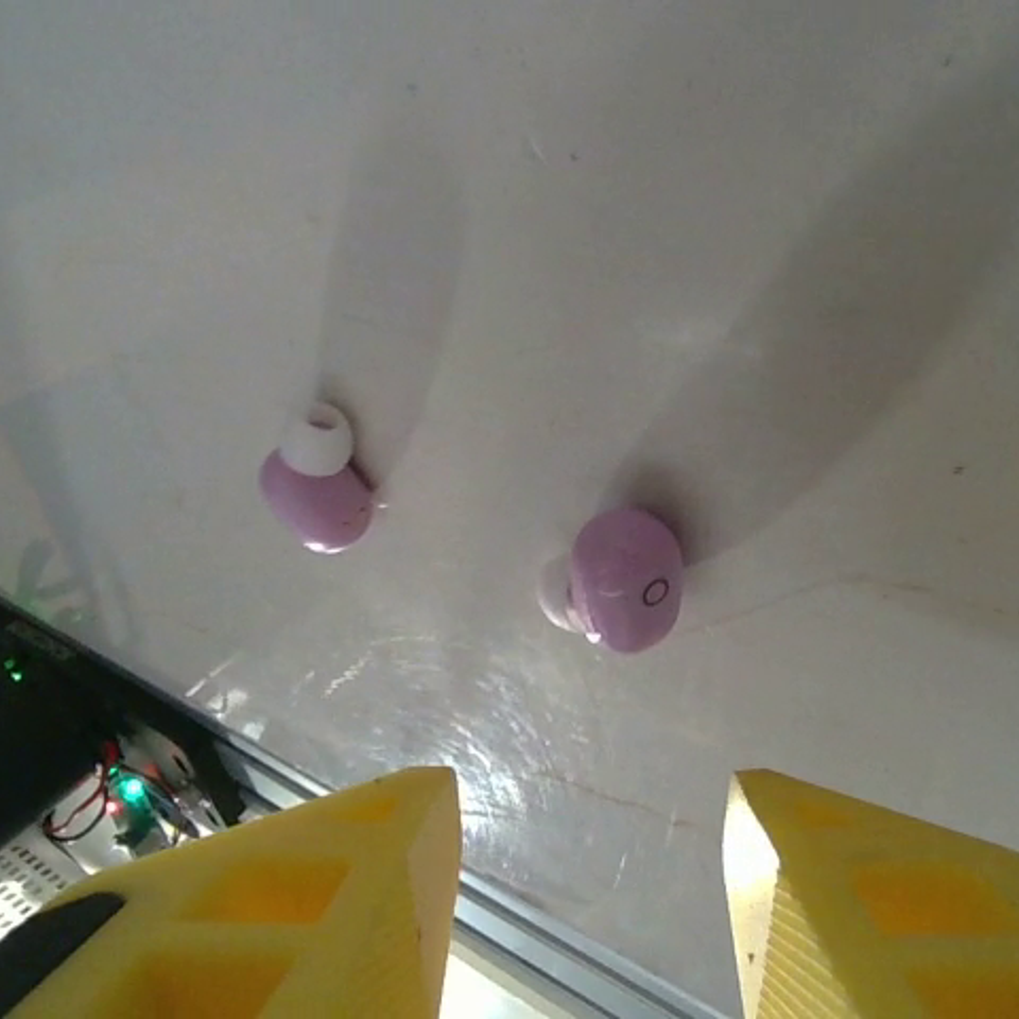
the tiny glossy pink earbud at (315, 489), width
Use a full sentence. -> To grasp the tiny glossy pink earbud at (315, 489), the gripper must open about 2.2 centimeters.
